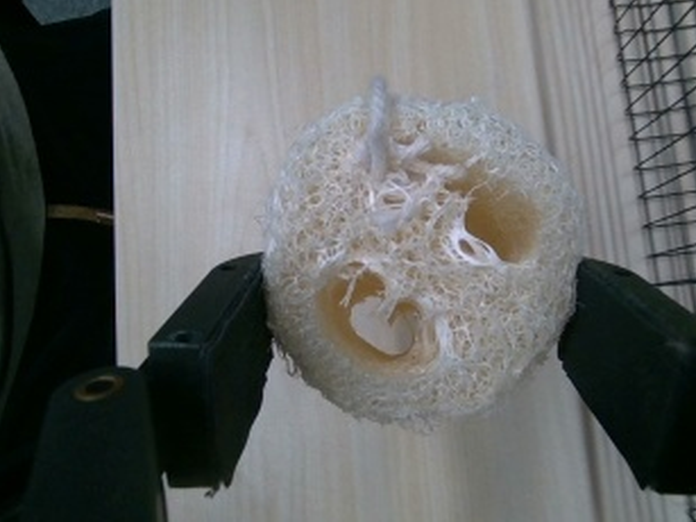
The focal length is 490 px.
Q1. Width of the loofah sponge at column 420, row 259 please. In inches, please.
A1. 1.9 in.

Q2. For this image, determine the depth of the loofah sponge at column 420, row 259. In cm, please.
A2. 7.5 cm.

